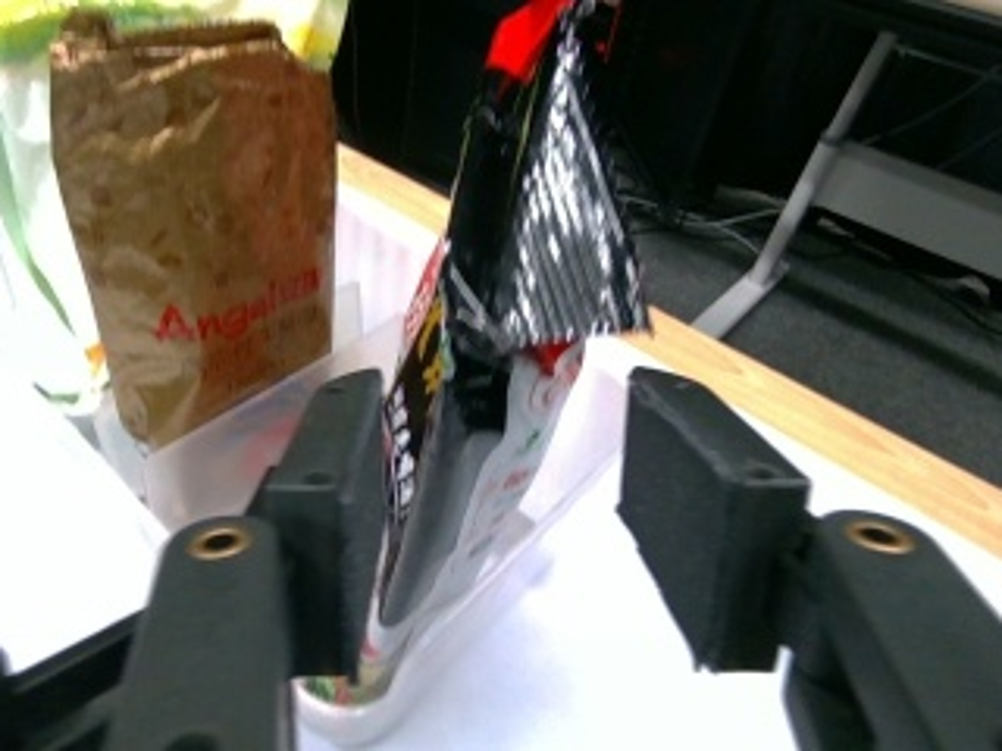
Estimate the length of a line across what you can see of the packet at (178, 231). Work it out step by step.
Actual size ≈ 8.1 cm
Edges: (73, 231), (333, 231)
Apparent size = 333 − 73 = 260 px
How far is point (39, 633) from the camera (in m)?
0.243
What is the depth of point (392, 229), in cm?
28.9
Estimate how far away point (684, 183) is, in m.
1.641
